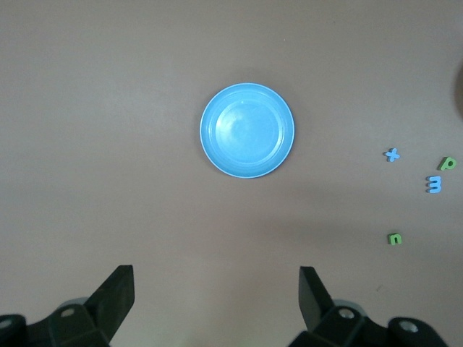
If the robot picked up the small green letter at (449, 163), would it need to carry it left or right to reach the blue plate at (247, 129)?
Left

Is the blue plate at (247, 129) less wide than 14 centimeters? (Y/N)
N

